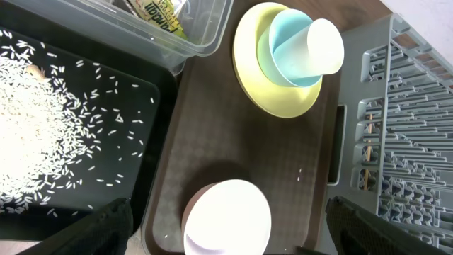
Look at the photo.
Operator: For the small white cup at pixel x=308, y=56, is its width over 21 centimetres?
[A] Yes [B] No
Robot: B
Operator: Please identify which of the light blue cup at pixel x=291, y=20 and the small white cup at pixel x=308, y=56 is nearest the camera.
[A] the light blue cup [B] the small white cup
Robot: B
